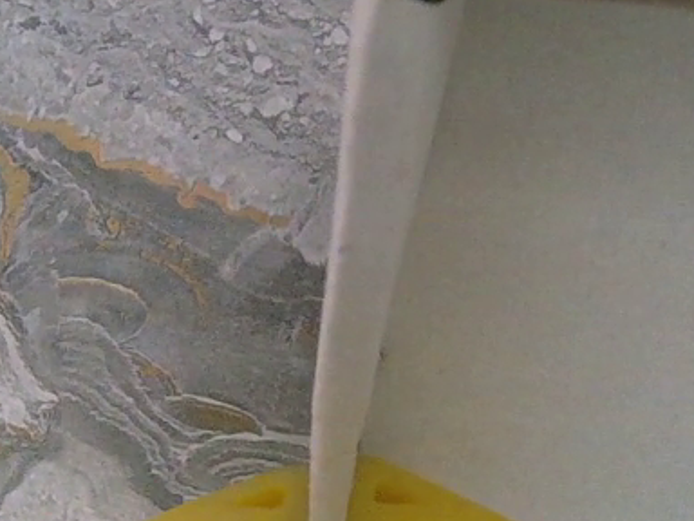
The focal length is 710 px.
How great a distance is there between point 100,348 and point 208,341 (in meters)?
0.019

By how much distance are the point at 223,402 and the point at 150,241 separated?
0.102 ft

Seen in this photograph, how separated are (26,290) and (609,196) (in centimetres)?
10.1

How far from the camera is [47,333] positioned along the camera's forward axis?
12.2 cm

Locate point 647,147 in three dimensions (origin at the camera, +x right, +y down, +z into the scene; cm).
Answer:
(4.9, -1.9, 11.8)

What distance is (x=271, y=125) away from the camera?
0.124 meters

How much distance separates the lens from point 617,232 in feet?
0.391

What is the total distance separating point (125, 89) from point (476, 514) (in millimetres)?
90

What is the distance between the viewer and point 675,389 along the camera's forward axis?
0.122m

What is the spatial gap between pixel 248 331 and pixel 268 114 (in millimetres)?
38

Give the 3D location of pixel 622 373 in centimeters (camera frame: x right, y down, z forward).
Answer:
(4.6, 1.9, 12.1)

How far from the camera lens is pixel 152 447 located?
0.124 metres

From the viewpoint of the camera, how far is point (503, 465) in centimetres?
12.3

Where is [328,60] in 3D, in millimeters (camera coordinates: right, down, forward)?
(-3, -35, 125)

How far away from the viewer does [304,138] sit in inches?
4.91

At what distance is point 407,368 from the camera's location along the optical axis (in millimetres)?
122

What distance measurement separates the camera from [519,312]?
0.394 ft
